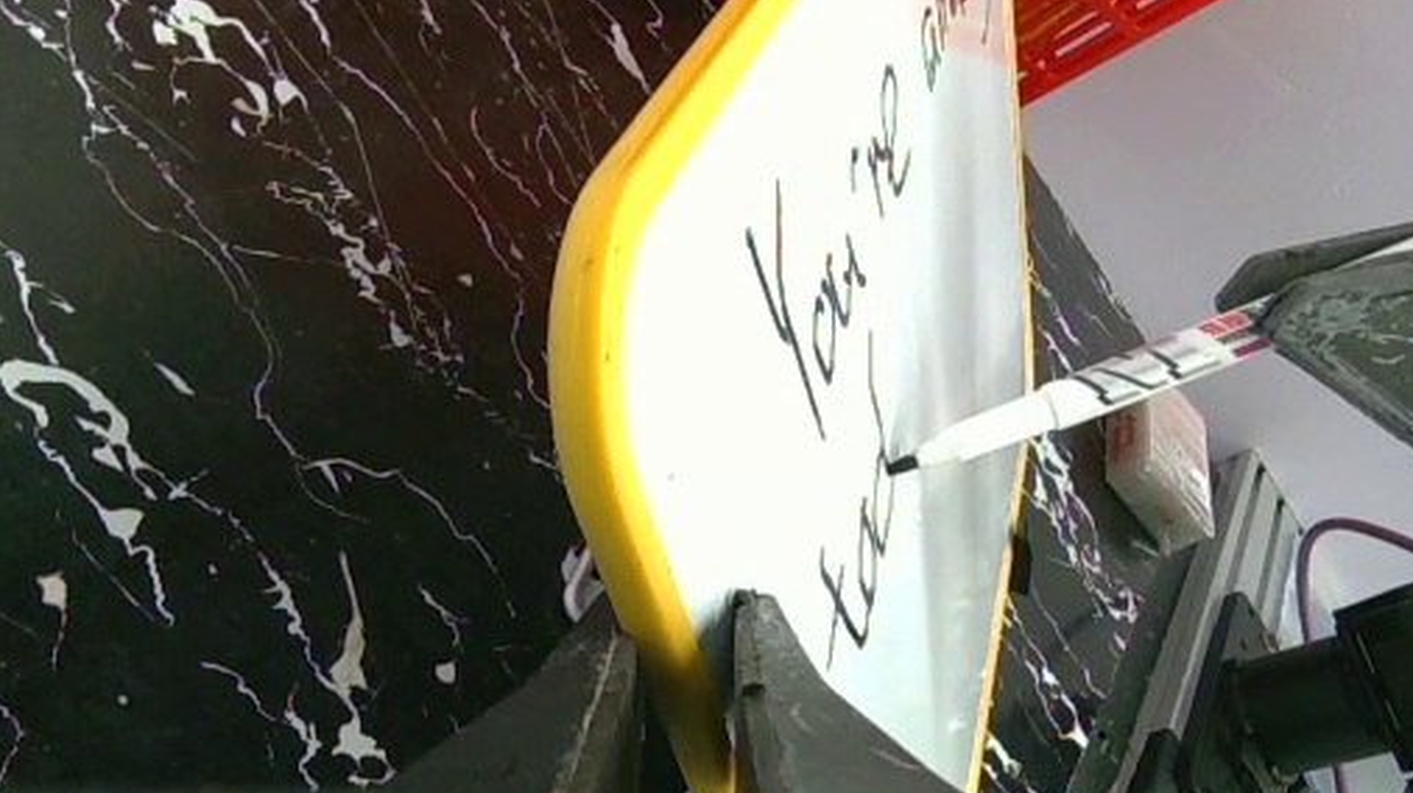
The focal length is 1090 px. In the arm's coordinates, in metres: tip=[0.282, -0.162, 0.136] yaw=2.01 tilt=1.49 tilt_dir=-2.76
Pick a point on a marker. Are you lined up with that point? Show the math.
Marker: pixel (1227, 339)
Going straight down, the gripper lands at: (680, 623)
Offset right in the picture: about 0.100 m
Offset up in the picture: about 0.078 m
Picture right, in the arm's axes = (cos(yaw), sin(yaw)) = (cos(2.01), sin(2.01)) = (-0.425, 0.905)
Picture up, in the arm's axes = (-sin(yaw), cos(yaw)) = (-0.905, -0.425)
Move = offset right * picture right + offset up * picture up = 0.100 * (-0.425, 0.905) + 0.078 * (-0.905, -0.425) = (-0.113, 0.057) m
New position = tip + move = (0.282, -0.162) + (-0.113, 0.057) = (0.169, -0.105) m
Length of the move = sqrt((-0.113)^2 + 0.057^2) = 0.127 m
Lined up (within 0.02 m)? 0.127 >= 0.02, so no
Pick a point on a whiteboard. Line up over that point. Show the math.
Whiteboard: pixel (791, 291)
Going straight down, the gripper lands at: (680, 623)
Offset right in the picture: about 0.003 m
Offset up in the picture: about 0.049 m
Picture right, in the arm's axes = (cos(yaw), sin(yaw)) = (cos(2.01), sin(2.01)) = (-0.425, 0.905)
Picture up, in the arm's axes = (-sin(yaw), cos(yaw)) = (-0.905, -0.425)
Move = offset right * picture right + offset up * picture up = 0.003 * (-0.425, 0.905) + 0.049 * (-0.905, -0.425) = (-0.046, -0.018) m
New position = tip + move = (0.282, -0.162) + (-0.046, -0.018) = (0.236, -0.180) m
Length of the move = sqrt((-0.046)^2 + (-0.018)^2) = 0.049 m
Lined up before the move (within 0.02 m)? 0.049 >= 0.02, so no
